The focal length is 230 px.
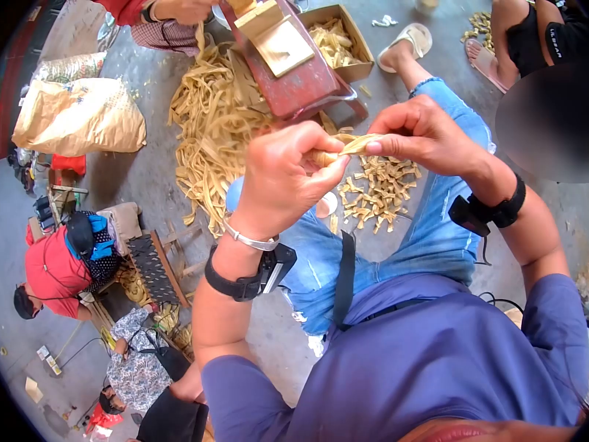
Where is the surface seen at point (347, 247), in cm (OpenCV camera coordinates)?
(10.6, 5.4, 44.7)

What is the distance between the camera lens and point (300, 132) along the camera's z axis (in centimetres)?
16.6

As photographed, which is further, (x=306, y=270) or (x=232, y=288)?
(x=306, y=270)

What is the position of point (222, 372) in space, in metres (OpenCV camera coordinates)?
(-0.087, 0.178, 0.213)

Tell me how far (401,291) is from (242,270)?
0.862 ft

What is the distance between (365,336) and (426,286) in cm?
17.2

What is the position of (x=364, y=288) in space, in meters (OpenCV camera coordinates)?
(0.120, 0.119, 0.370)

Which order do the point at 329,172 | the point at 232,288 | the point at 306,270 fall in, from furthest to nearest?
the point at 306,270, the point at 232,288, the point at 329,172

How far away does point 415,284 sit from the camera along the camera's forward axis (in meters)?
0.329

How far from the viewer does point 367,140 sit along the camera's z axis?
0.634ft

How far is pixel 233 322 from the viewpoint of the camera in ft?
0.823

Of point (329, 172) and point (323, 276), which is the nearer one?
point (329, 172)

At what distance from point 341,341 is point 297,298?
0.191 m

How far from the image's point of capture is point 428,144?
16.1 cm

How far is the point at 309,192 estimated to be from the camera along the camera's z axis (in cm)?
18.9

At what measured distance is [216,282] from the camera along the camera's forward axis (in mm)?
224

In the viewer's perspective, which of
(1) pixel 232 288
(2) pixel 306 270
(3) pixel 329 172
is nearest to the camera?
(3) pixel 329 172

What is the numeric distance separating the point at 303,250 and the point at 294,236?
0.030 metres

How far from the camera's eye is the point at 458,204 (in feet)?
0.742

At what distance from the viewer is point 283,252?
0.267 m

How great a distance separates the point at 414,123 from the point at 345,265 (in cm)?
30.2

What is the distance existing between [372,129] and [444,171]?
0.258 ft
